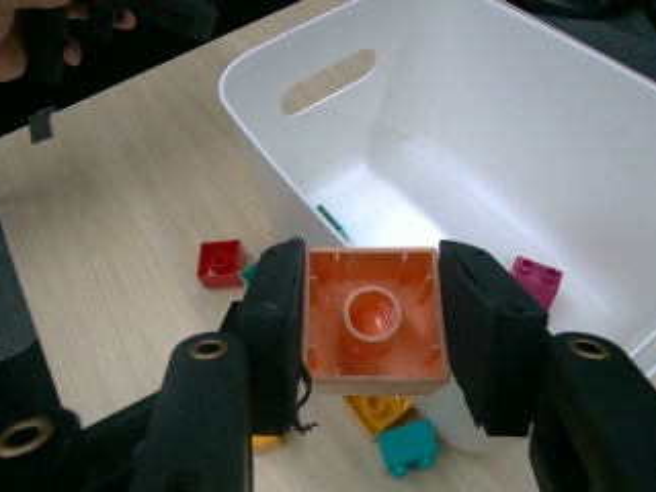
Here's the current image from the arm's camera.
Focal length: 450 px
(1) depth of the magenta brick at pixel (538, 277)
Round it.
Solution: 30 cm
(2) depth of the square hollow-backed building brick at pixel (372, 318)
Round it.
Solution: 10 cm
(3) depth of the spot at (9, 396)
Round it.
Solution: 40 cm
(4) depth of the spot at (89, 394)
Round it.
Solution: 32 cm
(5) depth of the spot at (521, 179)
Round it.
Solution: 33 cm
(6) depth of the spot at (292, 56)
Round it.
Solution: 29 cm
